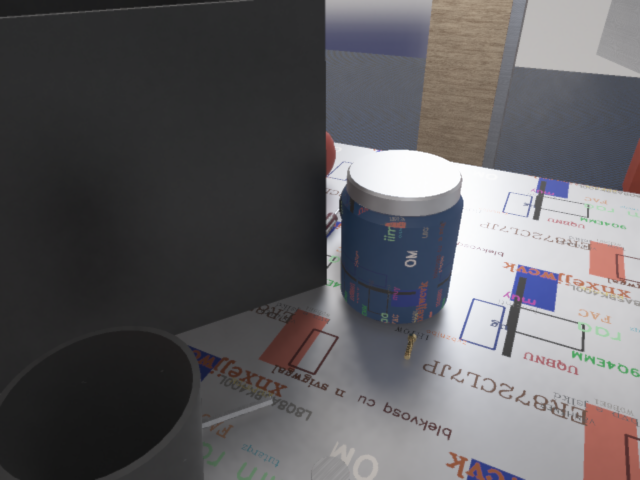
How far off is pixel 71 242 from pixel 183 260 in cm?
7.0

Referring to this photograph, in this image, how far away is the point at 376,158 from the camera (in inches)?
13.88

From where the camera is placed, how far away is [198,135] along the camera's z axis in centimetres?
28.8

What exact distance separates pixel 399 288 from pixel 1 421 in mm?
238

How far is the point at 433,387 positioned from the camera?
0.311 meters

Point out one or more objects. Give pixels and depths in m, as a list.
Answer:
- jar [399,234]: 0.311 m

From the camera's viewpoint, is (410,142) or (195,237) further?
(410,142)

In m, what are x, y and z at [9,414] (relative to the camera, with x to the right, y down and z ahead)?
(-0.125, 0.070, 0.190)

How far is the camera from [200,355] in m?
0.337

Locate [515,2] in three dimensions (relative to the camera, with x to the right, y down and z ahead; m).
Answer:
(0.811, -0.985, 1.960)

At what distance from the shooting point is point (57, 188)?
0.872ft

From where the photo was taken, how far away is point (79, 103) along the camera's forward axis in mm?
250

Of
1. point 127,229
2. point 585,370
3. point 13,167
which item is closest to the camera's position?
point 13,167

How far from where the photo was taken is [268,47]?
0.282 metres

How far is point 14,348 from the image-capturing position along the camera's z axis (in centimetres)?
30.0

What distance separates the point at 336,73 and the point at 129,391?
4187 mm

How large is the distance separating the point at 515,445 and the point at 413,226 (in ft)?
0.468
